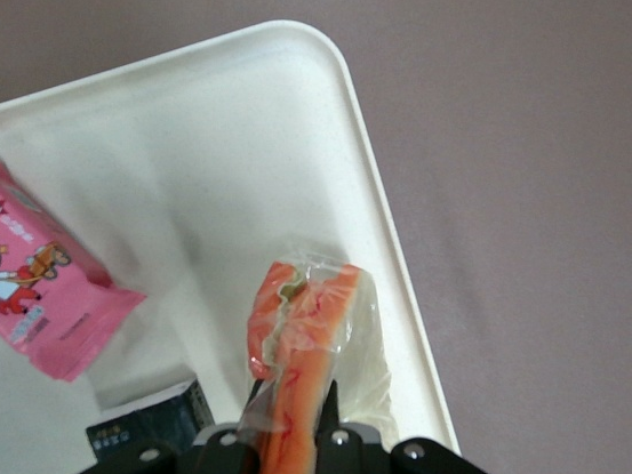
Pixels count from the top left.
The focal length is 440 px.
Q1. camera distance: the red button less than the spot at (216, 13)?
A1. The camera can't see the red button from here.

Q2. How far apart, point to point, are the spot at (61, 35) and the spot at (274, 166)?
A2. Close to 13.0 cm.

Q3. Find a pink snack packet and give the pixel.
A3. (24, 284)

